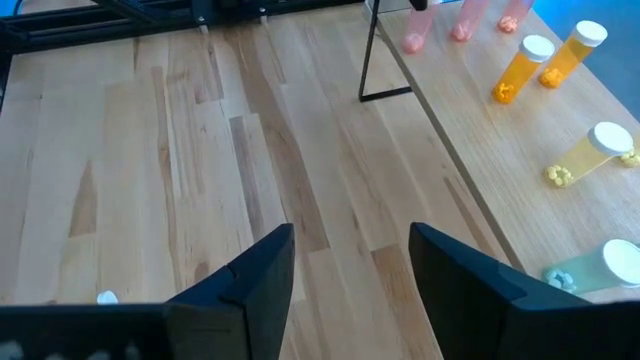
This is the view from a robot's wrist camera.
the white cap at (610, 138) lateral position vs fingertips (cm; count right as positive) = 19.4
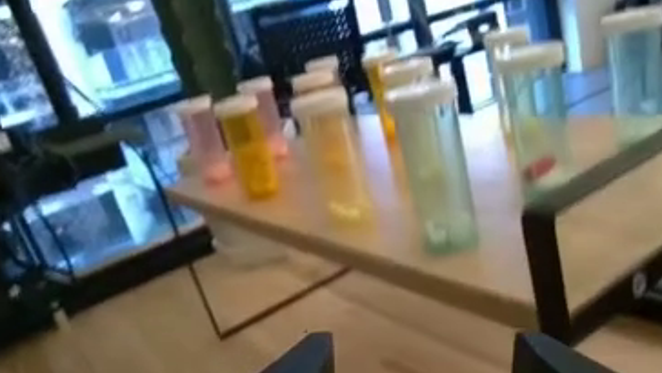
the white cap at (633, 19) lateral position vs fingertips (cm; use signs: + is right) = 10.2
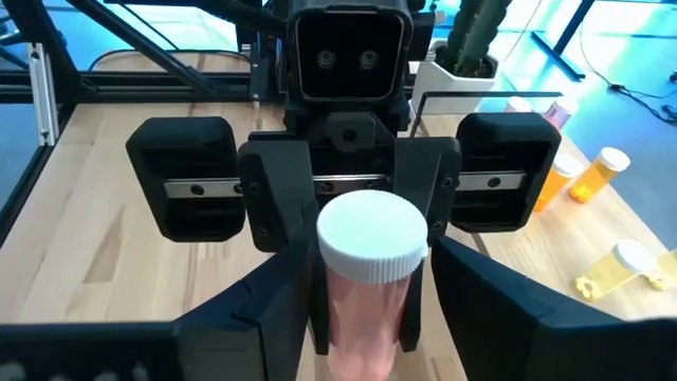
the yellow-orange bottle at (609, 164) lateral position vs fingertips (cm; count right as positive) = 25.2
